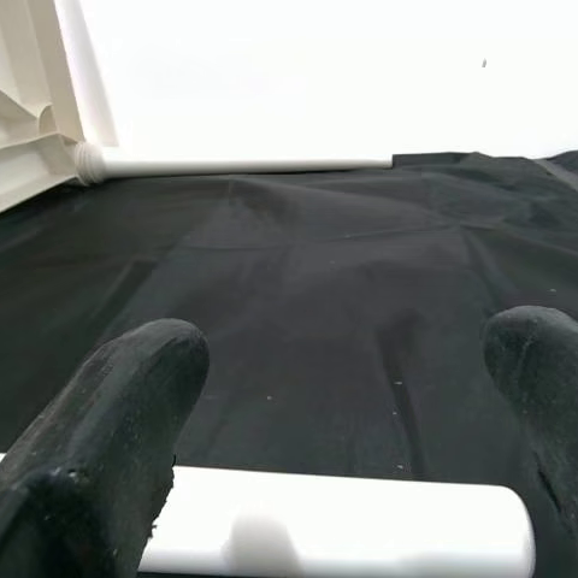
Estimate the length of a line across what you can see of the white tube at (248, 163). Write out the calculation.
Physical size ≈ 38.5 cm
Edges: (76, 163), (390, 163)
Size in pixels = 390 - 76 = 314 px
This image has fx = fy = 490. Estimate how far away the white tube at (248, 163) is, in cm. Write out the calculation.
Depth = focal length * physical size / size in pixels = 490 * 38.5 / 314 = 60.1 cm
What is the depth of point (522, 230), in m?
0.352
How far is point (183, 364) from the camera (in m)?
0.088
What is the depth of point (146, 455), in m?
0.072
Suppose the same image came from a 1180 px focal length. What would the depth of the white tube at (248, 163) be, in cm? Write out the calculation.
Depth = focal length * physical size / size in pixels = 1180 * 38.5 / 314 = 144.7 cm
